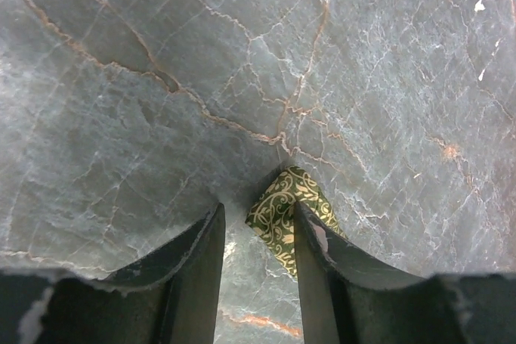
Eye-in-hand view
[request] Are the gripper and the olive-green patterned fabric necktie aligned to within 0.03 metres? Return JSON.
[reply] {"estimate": true}
